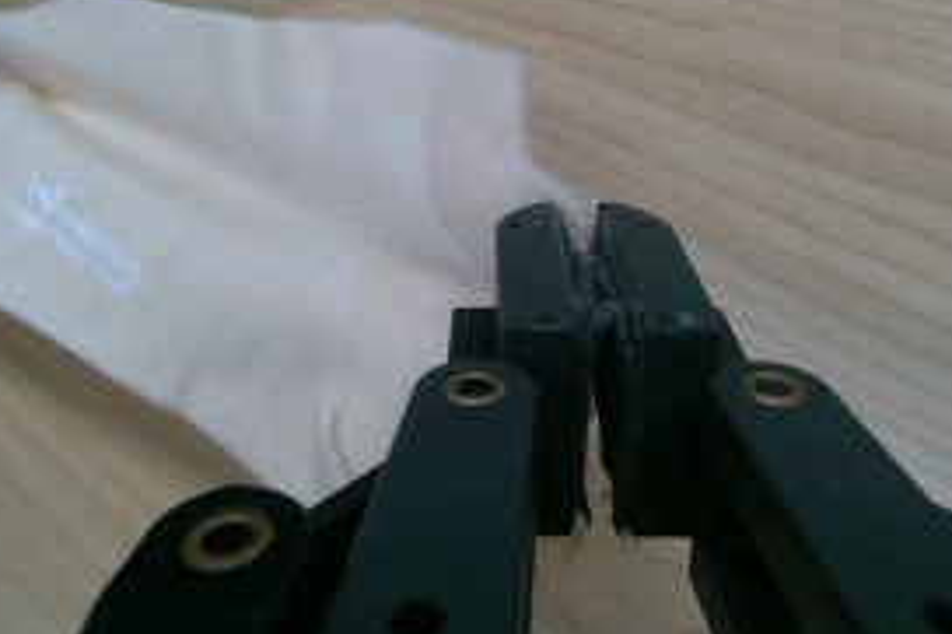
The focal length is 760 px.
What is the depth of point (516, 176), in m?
0.12
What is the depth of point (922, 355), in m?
0.14
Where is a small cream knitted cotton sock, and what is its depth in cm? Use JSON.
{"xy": [215, 187], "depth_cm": 15.5}
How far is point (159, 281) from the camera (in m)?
0.14
